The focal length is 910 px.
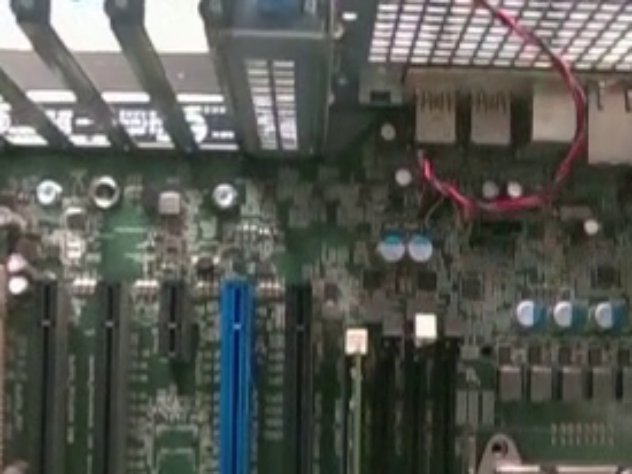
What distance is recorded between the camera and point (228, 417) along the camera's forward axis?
29.0 centimetres

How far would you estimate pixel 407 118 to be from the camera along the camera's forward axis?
31.0 cm

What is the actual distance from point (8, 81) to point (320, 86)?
0.269ft

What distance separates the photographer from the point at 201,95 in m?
0.254

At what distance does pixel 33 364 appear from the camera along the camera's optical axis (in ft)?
0.976

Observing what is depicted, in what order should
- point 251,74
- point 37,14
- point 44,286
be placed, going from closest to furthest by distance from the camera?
point 37,14
point 251,74
point 44,286

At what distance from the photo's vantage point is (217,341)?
302mm

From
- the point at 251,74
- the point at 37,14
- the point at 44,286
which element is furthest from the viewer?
the point at 44,286

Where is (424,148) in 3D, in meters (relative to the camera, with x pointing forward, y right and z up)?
(0.309, 0.036, 0.029)

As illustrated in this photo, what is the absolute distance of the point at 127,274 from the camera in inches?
12.04

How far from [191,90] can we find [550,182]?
130mm

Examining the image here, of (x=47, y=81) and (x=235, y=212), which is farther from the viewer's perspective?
(x=235, y=212)

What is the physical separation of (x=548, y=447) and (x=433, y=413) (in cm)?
4.1

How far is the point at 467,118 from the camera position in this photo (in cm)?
30.6

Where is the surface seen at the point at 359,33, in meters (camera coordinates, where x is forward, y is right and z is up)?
(0.257, 0.012, 0.055)

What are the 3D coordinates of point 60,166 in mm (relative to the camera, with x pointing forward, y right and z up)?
(312, -85, 23)

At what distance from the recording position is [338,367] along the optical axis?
30.0 centimetres

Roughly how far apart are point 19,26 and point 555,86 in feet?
0.529

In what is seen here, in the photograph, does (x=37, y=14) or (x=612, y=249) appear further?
(x=612, y=249)

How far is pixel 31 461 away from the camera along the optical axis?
0.941ft

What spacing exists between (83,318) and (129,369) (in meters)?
0.023

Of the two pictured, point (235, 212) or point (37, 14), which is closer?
point (37, 14)

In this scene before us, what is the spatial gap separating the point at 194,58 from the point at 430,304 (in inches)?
4.76
